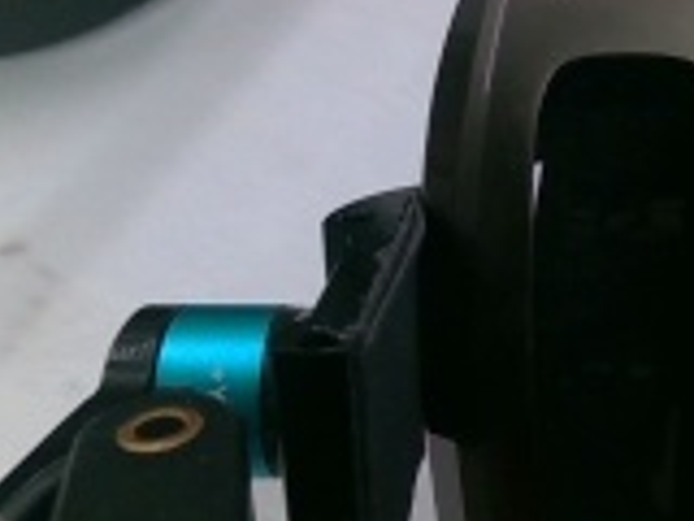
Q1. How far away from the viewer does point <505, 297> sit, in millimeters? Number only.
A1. 87

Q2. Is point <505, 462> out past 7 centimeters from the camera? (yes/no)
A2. yes

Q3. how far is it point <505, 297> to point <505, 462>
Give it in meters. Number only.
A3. 0.015

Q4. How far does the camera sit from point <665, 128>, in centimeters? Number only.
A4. 8.1

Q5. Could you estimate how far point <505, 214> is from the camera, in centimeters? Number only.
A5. 8.5

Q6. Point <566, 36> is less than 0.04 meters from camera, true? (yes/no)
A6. no

